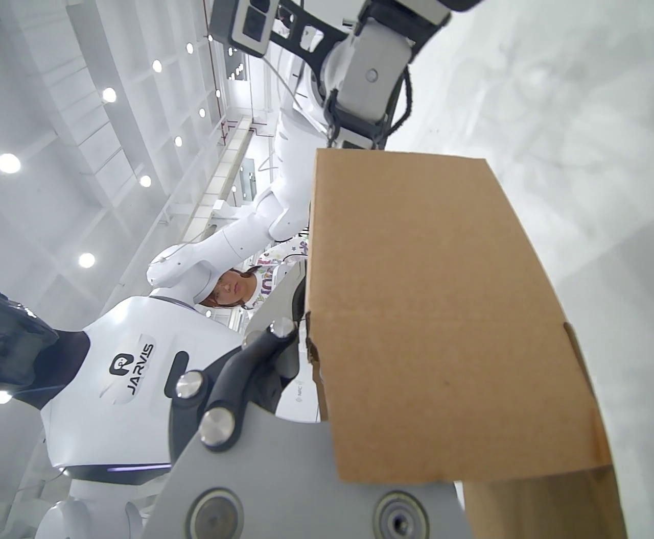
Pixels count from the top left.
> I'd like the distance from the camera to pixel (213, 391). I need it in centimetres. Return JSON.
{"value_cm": 6.1}
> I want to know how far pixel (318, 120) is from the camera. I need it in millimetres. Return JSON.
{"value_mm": 296}
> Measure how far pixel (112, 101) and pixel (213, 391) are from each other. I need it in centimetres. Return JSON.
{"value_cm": 580.9}
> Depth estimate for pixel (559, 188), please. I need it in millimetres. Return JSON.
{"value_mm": 186}
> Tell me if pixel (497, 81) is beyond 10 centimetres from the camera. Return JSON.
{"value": true}
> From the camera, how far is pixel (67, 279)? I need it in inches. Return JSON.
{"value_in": 136.4}
